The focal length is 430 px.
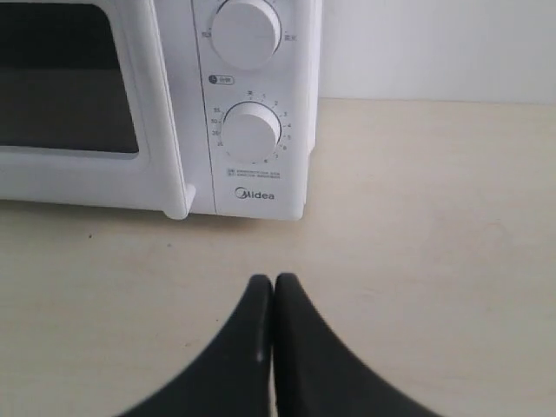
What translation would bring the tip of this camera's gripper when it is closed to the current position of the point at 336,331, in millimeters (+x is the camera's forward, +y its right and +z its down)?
(192, 44, 71)

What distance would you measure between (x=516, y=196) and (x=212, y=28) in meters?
0.35

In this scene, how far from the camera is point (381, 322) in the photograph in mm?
319

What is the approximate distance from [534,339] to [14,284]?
40.1cm

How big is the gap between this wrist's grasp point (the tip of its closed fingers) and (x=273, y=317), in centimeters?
2.6

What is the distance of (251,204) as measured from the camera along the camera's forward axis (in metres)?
0.38

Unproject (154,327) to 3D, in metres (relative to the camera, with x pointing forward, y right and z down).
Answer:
(0.318, -0.090, 0.102)

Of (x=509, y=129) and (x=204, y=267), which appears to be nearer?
(x=204, y=267)

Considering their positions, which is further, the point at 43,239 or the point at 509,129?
the point at 509,129

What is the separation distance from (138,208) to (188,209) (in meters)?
0.06

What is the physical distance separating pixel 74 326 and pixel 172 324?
0.236ft

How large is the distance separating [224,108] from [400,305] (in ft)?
0.67

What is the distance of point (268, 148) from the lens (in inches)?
13.01

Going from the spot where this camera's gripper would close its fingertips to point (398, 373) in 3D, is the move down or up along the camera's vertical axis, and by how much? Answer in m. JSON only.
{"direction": "down", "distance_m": 0.090}

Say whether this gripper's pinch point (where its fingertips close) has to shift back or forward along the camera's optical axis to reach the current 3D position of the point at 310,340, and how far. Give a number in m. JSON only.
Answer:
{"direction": "back", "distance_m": 0.038}

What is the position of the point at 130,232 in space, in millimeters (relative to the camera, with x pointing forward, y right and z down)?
(408, -138, 40)

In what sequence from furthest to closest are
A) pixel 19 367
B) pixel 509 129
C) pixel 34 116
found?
1. pixel 509 129
2. pixel 34 116
3. pixel 19 367

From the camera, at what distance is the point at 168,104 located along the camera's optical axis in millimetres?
307

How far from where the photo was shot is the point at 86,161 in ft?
1.21

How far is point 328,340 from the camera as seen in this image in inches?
3.26

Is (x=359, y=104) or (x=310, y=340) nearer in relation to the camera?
(x=310, y=340)

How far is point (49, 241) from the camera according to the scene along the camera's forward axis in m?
0.40

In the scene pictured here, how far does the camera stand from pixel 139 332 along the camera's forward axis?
0.32m

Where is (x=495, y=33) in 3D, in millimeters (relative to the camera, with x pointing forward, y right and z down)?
(577, 292, -209)

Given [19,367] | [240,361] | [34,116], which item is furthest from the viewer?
[34,116]

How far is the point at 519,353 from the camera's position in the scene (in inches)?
11.69

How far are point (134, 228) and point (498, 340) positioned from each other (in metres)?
0.32
